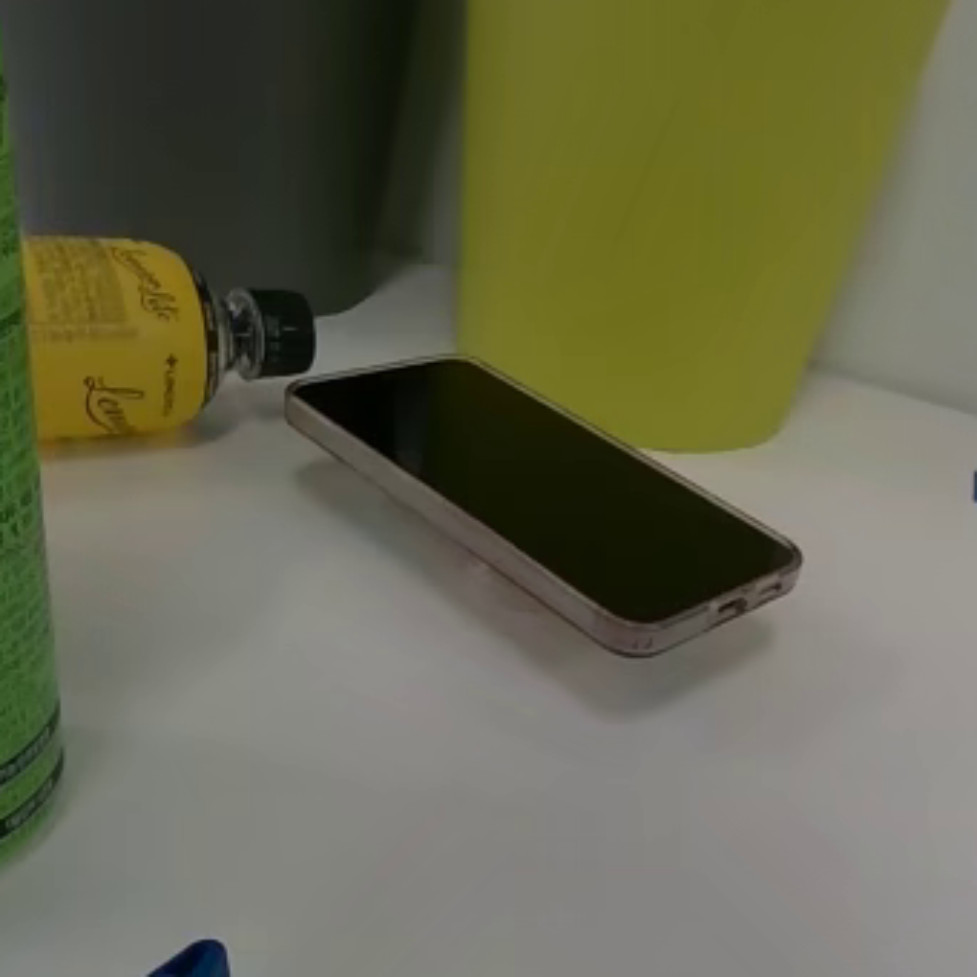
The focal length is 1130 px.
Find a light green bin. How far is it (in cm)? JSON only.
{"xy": [711, 84], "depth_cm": 39.3}
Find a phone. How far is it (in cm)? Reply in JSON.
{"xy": [541, 495], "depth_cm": 33.5}
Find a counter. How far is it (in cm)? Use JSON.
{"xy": [826, 920], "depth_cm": 26.8}
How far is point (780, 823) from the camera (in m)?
0.295
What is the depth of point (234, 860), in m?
0.245
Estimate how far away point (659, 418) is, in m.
0.479
